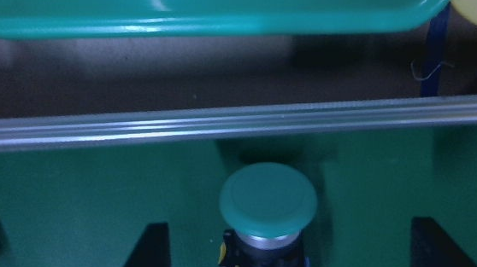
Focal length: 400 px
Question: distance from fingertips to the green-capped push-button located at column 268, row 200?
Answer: 1.5 cm

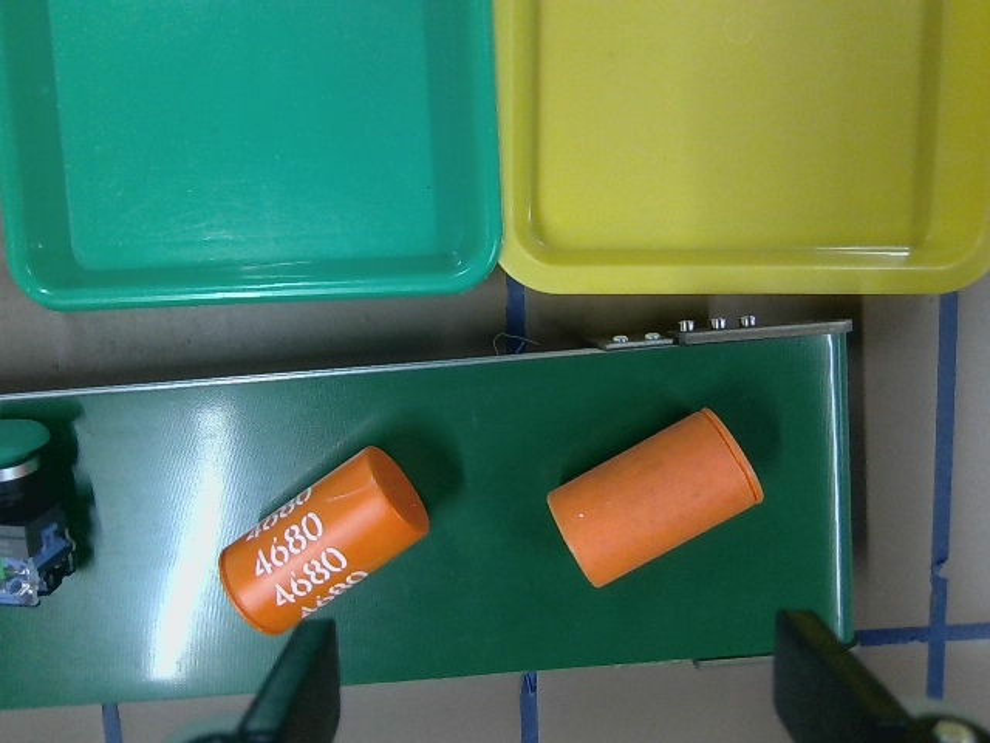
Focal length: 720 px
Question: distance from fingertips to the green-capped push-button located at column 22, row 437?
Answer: 28.4 cm

